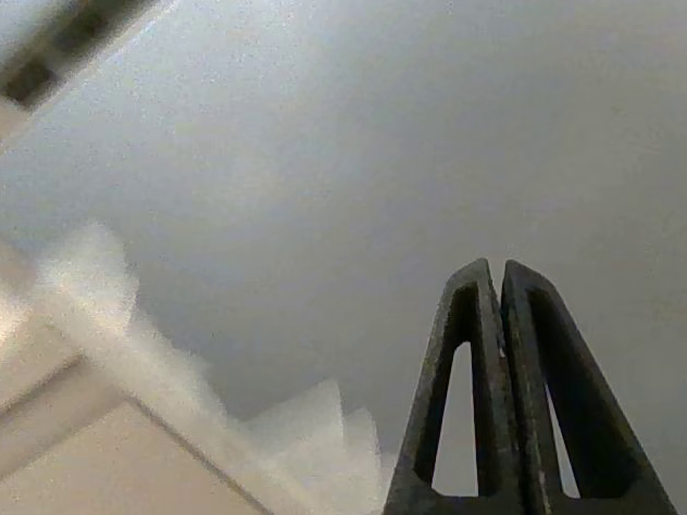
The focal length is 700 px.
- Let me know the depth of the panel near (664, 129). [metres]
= 0.218
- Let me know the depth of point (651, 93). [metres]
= 0.214
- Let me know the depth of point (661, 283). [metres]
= 0.238
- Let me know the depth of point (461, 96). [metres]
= 0.219
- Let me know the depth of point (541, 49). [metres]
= 0.212
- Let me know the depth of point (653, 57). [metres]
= 0.210
